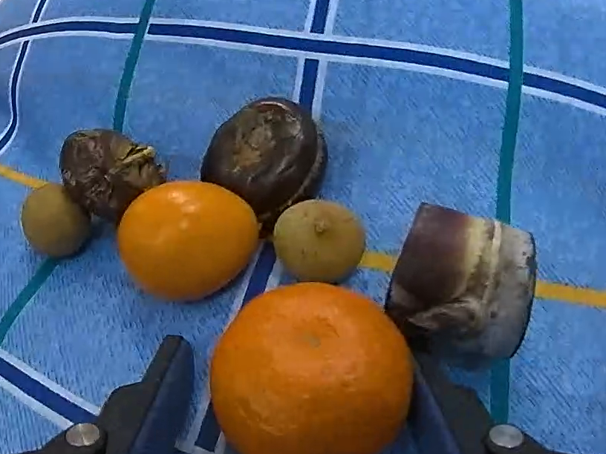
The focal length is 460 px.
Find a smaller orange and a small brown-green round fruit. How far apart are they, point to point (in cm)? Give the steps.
Smaller orange: pixel (187, 237), depth ≈ 12.5 cm
Small brown-green round fruit: pixel (56, 221), depth ≈ 14.3 cm
Gap across the image ≈ 5.2 cm
Depth gap = 14.3 − 12.5 = 1.8 cm
Total distance = √(gap across the image² + depth gap²) = √(5.2² + 1.8²) = 5.5 cm
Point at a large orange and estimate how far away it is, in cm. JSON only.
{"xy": [312, 378], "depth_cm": 8.8}
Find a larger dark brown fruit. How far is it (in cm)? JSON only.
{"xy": [265, 156], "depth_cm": 14.2}
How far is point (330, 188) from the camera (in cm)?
16.2
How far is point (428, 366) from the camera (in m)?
0.10
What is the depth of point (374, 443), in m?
0.09
